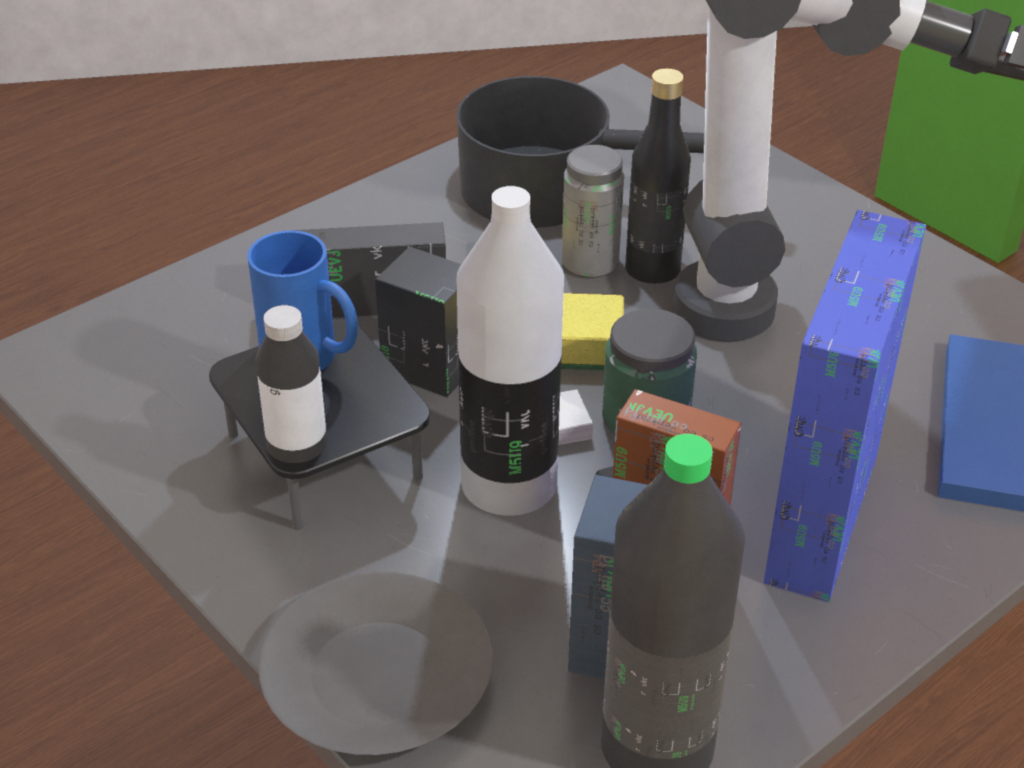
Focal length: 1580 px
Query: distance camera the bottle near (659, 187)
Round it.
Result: About 5 ft.
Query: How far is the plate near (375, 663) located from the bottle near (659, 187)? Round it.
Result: About 2 ft.
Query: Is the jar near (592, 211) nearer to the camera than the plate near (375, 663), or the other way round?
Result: The plate.
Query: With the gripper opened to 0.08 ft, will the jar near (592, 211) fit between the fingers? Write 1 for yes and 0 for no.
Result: 0
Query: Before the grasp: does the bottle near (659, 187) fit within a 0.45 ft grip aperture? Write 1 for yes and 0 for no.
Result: 1
